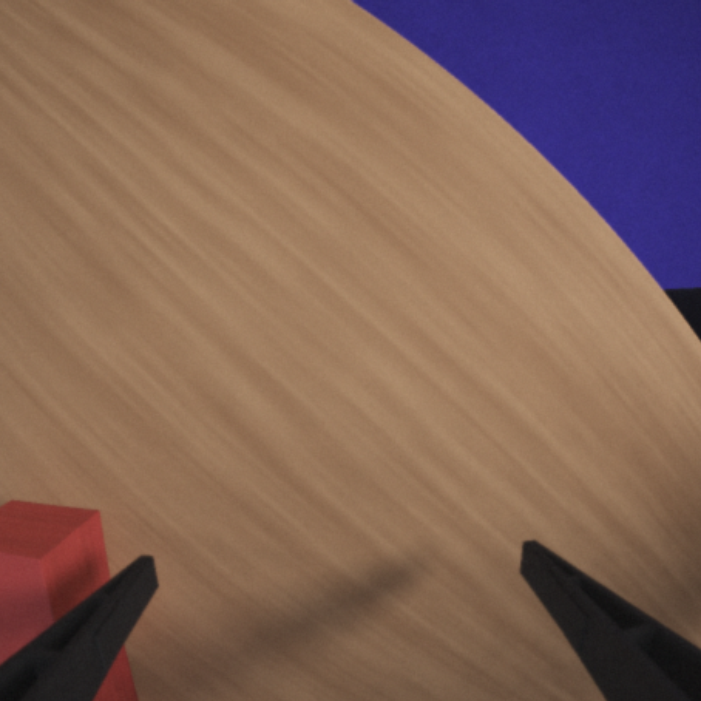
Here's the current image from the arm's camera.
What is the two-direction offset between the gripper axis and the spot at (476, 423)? Right by 0.041m; up by 0.034m
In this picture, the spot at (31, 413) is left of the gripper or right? Left
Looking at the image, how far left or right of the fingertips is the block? Left by 0.084m
